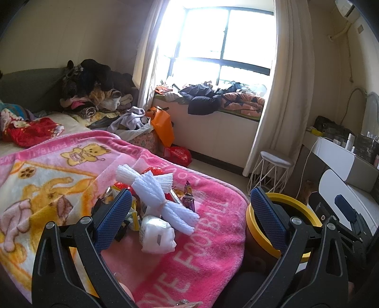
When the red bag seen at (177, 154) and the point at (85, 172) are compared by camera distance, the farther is the red bag seen at (177, 154).
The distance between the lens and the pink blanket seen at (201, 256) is 22.4 cm.
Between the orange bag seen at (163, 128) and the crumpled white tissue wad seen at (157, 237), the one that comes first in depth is the crumpled white tissue wad.
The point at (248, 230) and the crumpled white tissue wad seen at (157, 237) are 23.3 cm apart.
